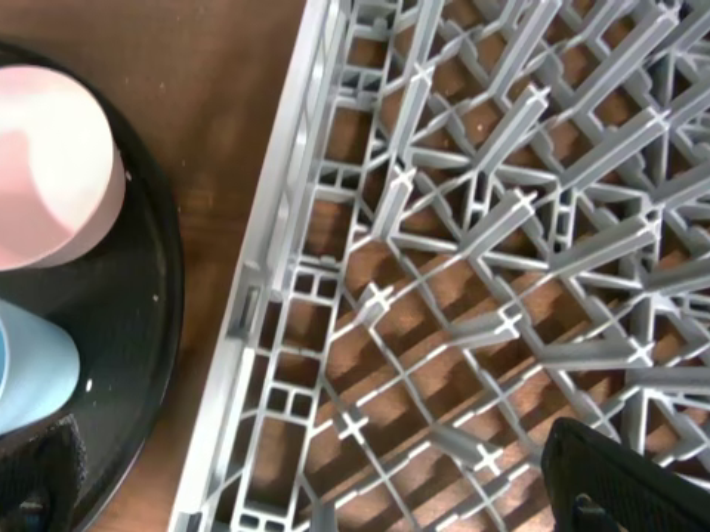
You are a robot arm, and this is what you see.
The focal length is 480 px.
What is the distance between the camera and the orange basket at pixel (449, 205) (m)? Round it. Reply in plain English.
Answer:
I can't find the orange basket in this picture.
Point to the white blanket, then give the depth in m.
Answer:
There isn't a white blanket in this view.
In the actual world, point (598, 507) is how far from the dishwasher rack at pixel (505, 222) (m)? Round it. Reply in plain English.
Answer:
Taking depth into account, point (598, 507) and the dishwasher rack at pixel (505, 222) are 0.16 m apart.
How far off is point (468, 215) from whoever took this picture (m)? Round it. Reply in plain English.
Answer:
The distance from the camera to point (468, 215) comes out to 0.29 m.
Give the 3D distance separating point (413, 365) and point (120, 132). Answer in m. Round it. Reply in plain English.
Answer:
The distance from point (413, 365) to point (120, 132) is 0.23 m.
